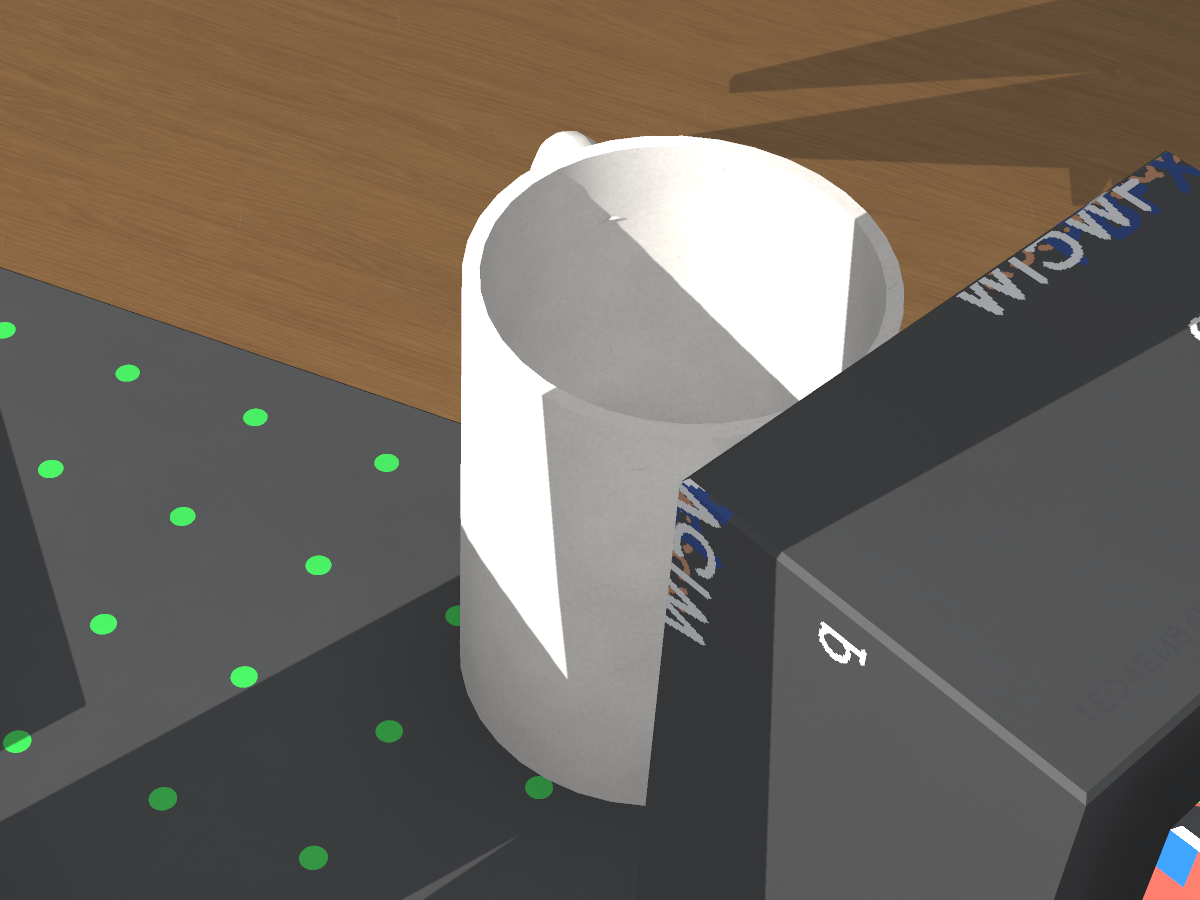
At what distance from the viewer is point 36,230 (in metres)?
1.608

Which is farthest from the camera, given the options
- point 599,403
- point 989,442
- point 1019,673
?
point 599,403

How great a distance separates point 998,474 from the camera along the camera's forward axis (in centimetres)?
28.4

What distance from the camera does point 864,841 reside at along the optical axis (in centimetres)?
29.1

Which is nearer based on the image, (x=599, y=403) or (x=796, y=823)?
(x=796, y=823)

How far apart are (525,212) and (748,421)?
2.59 inches

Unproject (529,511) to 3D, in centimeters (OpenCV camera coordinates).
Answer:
(-1.2, 1.0, 39.8)

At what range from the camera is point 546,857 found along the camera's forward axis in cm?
43.6

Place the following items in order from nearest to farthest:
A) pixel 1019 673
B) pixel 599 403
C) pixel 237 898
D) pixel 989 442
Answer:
pixel 1019 673
pixel 989 442
pixel 237 898
pixel 599 403

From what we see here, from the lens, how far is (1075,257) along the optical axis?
1.023ft

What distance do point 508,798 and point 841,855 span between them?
156 mm

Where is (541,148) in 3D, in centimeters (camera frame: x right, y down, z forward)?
(-1.1, -5.8, 45.1)

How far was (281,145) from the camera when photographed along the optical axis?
5.518 feet

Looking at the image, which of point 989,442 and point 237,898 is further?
point 237,898

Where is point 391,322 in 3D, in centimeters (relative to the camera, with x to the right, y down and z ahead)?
(-13.9, -8.5, 156.3)

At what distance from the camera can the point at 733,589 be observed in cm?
28.5

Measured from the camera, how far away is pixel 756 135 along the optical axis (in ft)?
5.626

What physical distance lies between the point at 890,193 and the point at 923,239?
0.170 feet

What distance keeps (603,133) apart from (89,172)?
367mm

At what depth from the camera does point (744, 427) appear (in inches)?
14.68

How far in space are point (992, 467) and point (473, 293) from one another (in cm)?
13.0

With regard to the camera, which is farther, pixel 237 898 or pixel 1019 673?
pixel 237 898

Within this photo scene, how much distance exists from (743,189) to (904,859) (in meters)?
0.169
